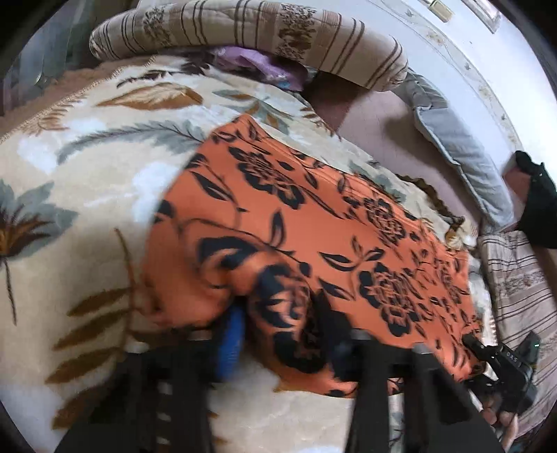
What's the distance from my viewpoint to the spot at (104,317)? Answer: Approximately 83 millimeters.
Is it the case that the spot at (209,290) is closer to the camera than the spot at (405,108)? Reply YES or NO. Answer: YES.
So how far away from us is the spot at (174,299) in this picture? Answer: Approximately 86 millimeters.
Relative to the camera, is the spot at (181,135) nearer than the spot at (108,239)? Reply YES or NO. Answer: NO.
